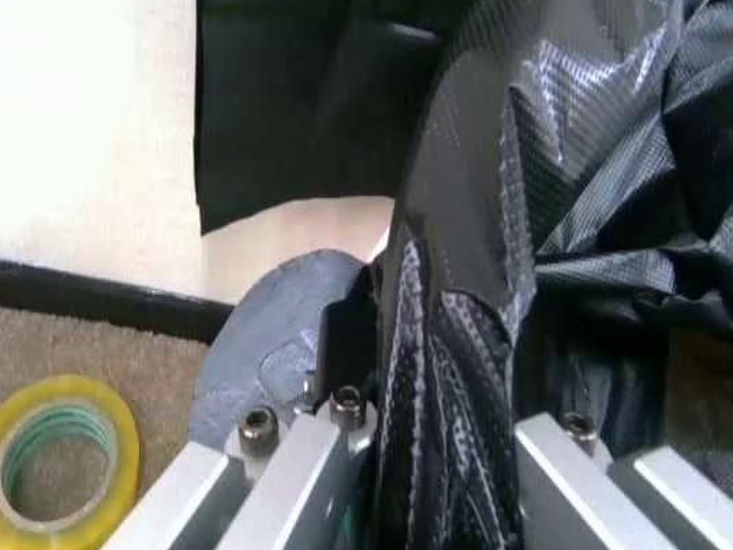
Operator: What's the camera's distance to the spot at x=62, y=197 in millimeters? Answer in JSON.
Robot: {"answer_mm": 371}
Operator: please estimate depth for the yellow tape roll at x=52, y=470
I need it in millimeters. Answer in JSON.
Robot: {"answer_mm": 390}
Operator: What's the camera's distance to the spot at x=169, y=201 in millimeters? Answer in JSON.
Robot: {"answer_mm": 390}
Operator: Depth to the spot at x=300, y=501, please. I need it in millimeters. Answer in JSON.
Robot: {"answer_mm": 71}
